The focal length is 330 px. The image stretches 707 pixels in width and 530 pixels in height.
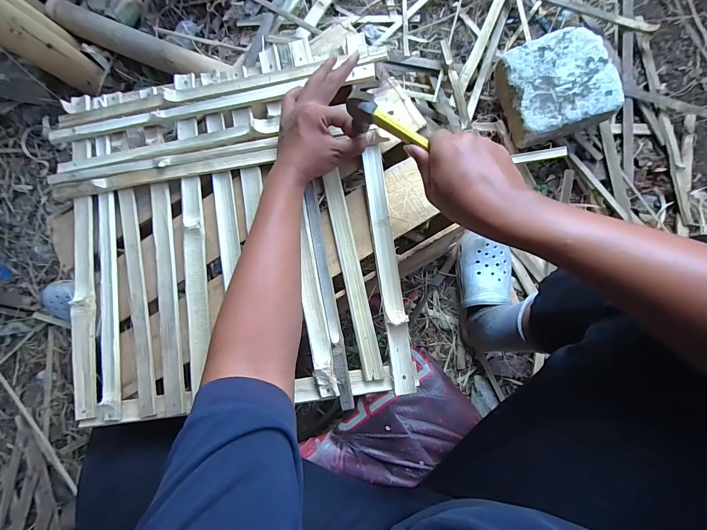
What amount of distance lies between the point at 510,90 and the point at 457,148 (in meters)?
0.526

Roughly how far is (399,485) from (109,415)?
0.436 metres

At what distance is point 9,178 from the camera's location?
0.961 metres

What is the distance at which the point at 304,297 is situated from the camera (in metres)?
0.463

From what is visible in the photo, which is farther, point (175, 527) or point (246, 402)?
point (246, 402)

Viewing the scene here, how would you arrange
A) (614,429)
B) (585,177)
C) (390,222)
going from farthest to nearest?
(585,177)
(390,222)
(614,429)

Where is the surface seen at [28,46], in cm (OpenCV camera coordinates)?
(-74.5, -50.2, 75.7)

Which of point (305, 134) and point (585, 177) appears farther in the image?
point (585, 177)

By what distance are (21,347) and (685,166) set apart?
1684 millimetres

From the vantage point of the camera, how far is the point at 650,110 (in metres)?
0.735

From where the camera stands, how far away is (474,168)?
0.312 metres

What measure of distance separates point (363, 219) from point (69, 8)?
1.065 metres

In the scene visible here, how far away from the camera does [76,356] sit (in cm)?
48.3

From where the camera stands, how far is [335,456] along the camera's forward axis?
52.7cm

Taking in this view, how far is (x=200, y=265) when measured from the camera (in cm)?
48.4

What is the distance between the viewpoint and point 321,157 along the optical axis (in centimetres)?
42.1

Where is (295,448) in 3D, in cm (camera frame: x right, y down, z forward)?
(-5.1, 16.3, 29.5)

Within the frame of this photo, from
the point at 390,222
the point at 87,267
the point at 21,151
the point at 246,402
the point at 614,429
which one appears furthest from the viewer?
the point at 21,151

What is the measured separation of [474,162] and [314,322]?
11.20 inches

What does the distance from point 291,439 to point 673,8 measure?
46.57 inches

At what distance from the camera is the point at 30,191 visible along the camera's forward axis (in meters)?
0.952

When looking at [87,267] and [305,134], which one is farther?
[87,267]

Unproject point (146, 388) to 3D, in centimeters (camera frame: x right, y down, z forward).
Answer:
(-29.7, 17.8, 47.4)
